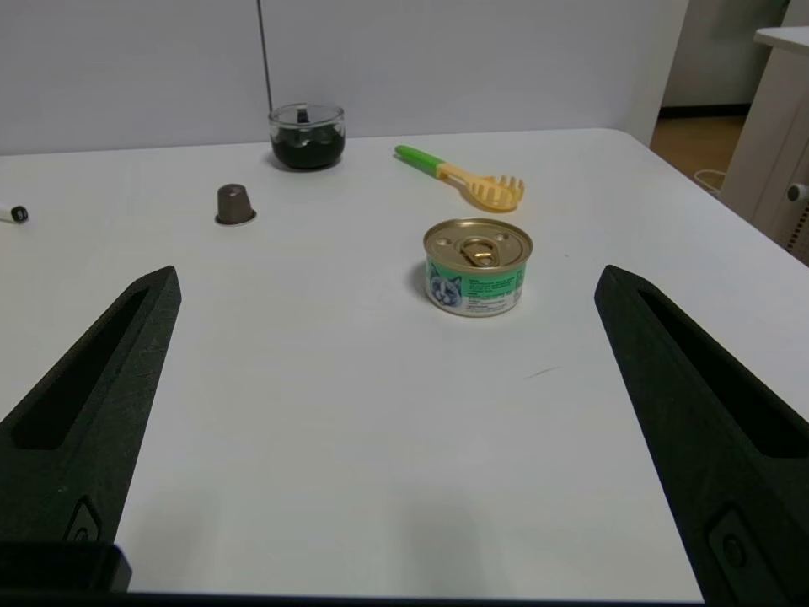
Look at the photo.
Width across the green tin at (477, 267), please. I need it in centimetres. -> Best guess: 6.1 centimetres.
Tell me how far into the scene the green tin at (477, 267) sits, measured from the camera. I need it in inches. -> I'd estimate 13.4 inches.
